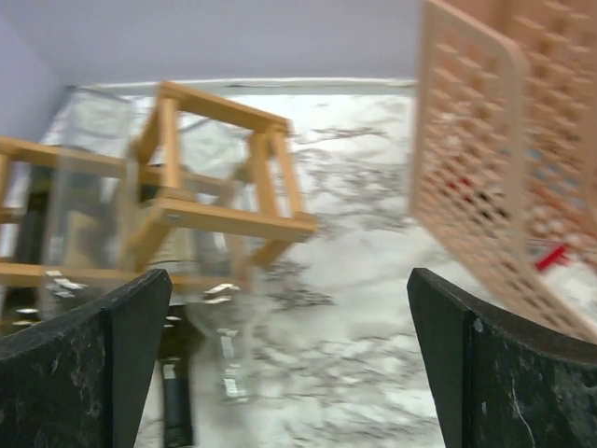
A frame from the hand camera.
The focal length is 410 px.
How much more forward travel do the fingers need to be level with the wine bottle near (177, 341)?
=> 8 centimetres in the pointing direction.
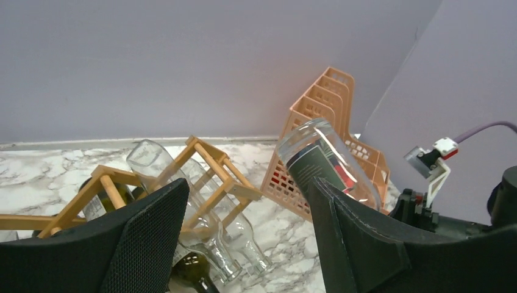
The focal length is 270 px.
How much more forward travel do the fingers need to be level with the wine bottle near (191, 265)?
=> 5 centimetres in the pointing direction.
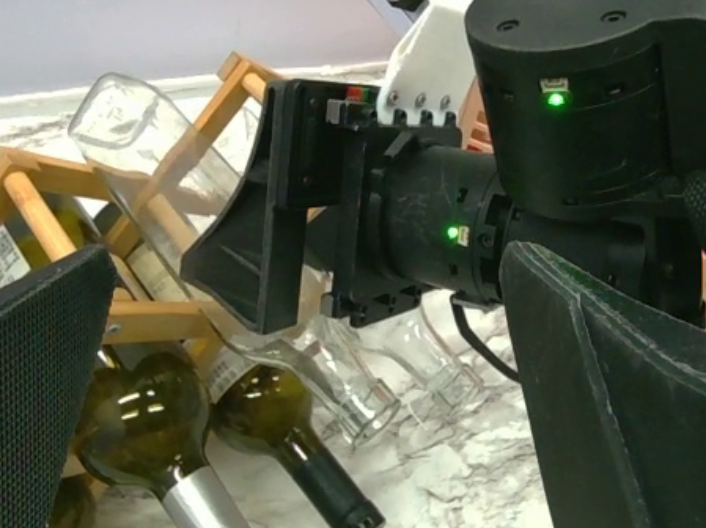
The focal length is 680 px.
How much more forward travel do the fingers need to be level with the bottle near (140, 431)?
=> 4 centimetres in the pointing direction.
